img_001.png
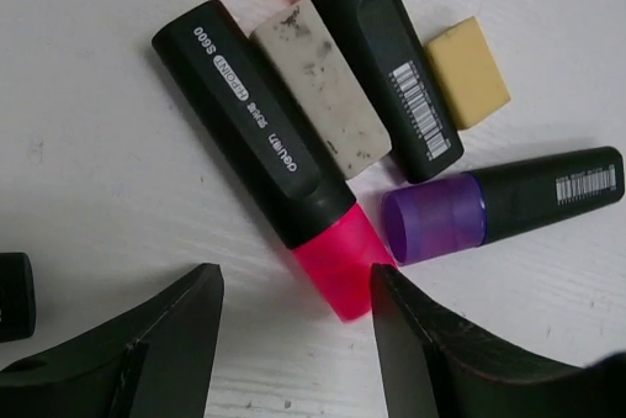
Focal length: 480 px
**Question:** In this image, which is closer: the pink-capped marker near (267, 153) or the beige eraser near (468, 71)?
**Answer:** The pink-capped marker, it seems.

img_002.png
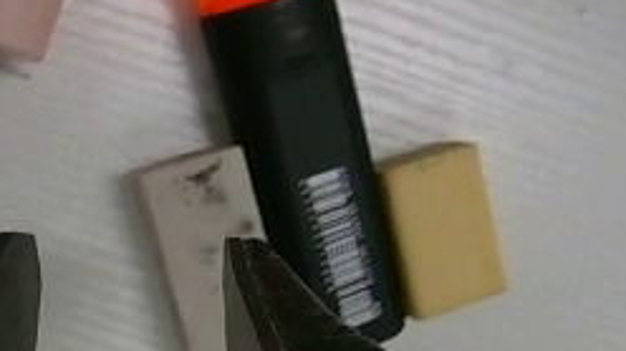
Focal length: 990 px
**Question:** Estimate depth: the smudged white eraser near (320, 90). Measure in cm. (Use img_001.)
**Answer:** Looks like 14.7 cm.

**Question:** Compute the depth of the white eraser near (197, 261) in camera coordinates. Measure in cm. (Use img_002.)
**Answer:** 18.8 cm or so.

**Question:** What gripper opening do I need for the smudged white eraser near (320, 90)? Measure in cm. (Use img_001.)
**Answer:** Around 2.0 cm across.

